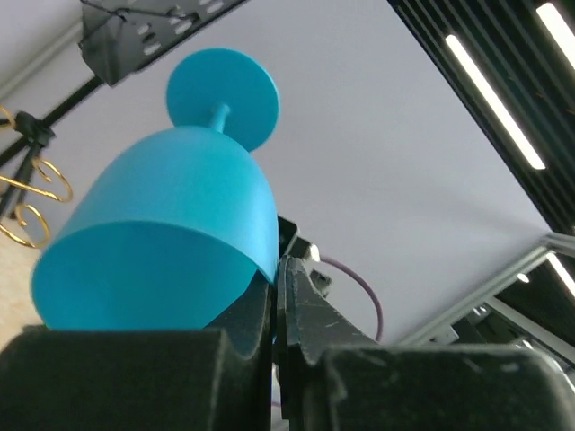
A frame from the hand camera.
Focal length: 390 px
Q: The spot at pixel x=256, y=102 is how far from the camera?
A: 185 millimeters
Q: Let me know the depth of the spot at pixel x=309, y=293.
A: 105 millimeters
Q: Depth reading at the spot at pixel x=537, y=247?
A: 874 millimeters
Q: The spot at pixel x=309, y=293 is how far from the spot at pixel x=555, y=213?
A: 3343 millimeters
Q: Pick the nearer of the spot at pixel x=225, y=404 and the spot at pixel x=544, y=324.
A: the spot at pixel x=225, y=404
